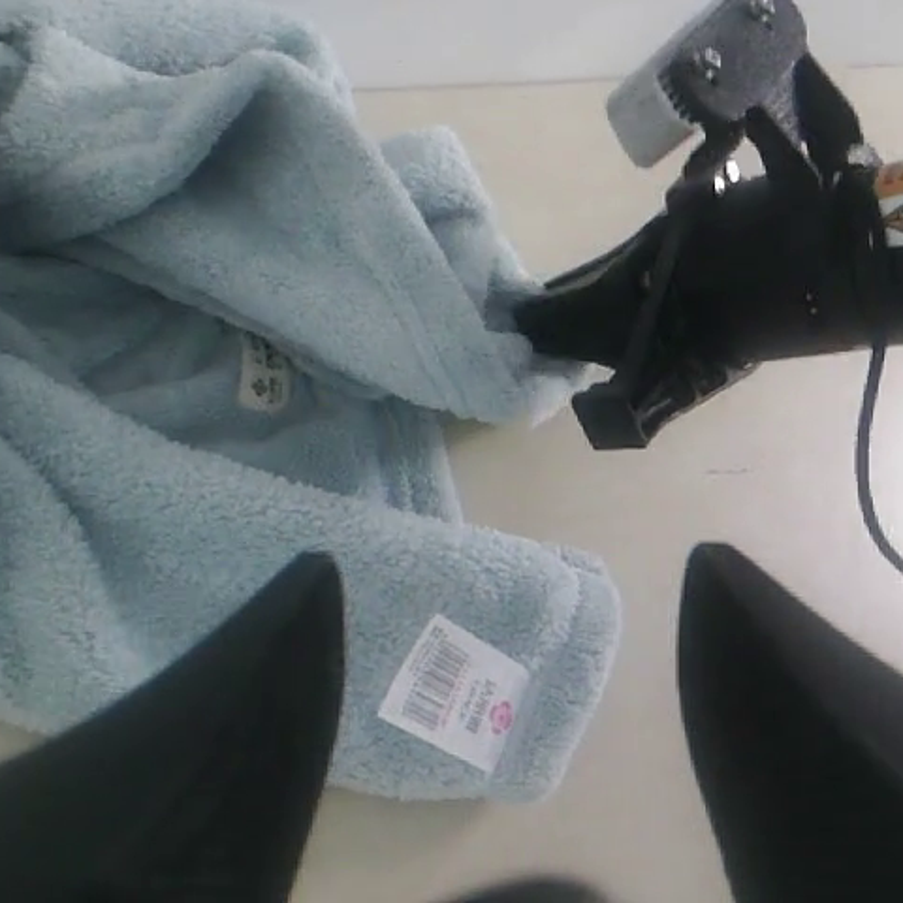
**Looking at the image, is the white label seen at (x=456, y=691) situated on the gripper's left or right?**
left

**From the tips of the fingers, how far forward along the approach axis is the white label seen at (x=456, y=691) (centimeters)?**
approx. 11.2 centimeters

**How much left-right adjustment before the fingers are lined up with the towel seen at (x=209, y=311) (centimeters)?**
left: 9.5 centimeters

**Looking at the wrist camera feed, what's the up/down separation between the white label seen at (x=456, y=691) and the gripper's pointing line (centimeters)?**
down: 9.1 centimeters

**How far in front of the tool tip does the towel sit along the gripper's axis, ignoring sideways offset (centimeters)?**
approx. 17.8 centimeters

